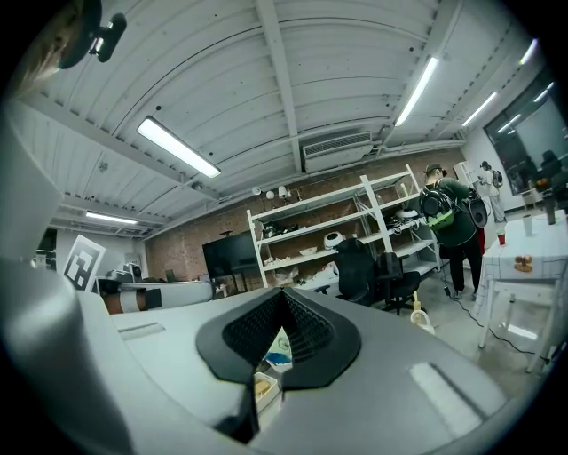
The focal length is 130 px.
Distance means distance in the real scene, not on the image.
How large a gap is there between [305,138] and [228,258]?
8.156 feet

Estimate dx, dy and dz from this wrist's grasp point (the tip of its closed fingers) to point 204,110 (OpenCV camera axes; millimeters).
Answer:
(-881, -1298, 996)

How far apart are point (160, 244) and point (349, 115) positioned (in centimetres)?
558.4

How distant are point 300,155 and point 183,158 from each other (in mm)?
1882

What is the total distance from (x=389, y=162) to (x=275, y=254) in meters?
3.283

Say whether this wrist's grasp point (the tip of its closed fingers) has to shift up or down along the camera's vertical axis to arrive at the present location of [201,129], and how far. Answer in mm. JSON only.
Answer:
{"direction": "up", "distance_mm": 1212}

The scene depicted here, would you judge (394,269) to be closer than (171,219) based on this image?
Yes

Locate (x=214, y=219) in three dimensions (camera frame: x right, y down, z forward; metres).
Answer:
(-1.647, -0.049, 2.952)

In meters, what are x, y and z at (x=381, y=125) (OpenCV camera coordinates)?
(1.834, -1.817, 1.863)

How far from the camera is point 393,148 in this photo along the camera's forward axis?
209.2 centimetres

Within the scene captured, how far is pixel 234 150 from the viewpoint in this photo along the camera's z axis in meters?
1.886

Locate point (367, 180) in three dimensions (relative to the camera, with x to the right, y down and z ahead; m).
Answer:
(1.334, -0.655, 1.877)

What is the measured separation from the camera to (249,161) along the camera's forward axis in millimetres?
2221

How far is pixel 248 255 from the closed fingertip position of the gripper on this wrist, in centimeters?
227.3

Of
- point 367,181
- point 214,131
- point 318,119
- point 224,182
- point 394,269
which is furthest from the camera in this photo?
point 224,182

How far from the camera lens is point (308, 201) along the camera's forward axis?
2.008 m

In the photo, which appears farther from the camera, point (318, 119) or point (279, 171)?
point (279, 171)

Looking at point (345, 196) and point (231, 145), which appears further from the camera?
point (345, 196)

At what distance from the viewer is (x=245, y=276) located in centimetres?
262.0

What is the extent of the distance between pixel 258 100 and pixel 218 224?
100.07 inches

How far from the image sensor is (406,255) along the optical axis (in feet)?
4.467

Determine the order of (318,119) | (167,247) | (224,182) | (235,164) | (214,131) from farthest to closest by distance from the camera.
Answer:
(167,247)
(224,182)
(235,164)
(318,119)
(214,131)

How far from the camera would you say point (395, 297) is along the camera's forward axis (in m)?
1.055

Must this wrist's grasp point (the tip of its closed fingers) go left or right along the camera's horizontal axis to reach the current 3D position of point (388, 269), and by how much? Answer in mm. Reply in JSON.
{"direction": "right", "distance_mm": 1221}

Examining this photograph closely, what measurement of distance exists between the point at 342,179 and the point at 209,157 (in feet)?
8.245

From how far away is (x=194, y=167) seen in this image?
1.457m

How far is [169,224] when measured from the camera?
3080mm
